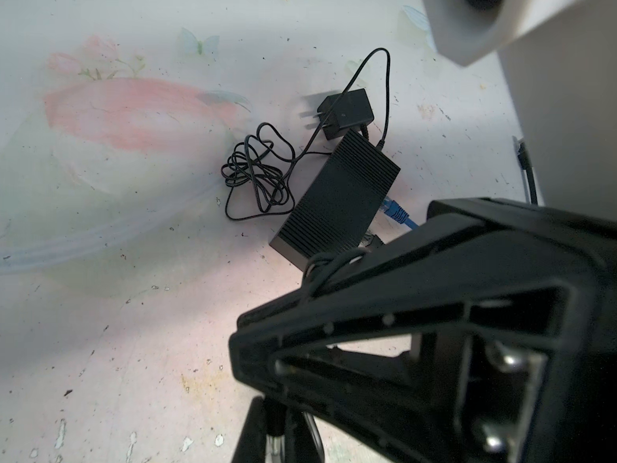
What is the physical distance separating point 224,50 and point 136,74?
9.8 centimetres

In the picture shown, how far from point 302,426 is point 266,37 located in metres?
0.37

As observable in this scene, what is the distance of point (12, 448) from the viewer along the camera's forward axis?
0.14 meters

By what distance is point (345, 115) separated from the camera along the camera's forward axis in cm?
29.6

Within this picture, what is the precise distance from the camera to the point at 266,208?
258 millimetres

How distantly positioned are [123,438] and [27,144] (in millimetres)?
230

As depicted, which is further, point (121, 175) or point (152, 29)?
point (152, 29)

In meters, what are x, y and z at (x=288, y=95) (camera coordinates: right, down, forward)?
(-0.026, -0.141, 0.312)

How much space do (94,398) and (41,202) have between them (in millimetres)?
148

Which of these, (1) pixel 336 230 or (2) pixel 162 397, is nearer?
(2) pixel 162 397

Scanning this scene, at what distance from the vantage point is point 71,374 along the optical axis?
0.16m

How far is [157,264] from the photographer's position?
0.672ft

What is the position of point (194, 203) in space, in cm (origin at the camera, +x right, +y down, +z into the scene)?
(-10.5, -2.3, 23.3)

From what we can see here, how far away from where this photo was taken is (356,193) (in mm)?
268

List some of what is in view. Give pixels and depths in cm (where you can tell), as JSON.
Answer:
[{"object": "table", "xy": [68, 322], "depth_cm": 17.0}, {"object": "power adapter", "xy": [345, 112], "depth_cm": 29.6}, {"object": "thin black cord", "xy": [333, 261]}, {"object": "switch", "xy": [339, 194], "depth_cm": 26.0}]

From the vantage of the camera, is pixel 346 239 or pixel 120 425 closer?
pixel 120 425

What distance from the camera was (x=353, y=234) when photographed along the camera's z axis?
0.25 metres

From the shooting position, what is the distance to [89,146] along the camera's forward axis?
21.4cm
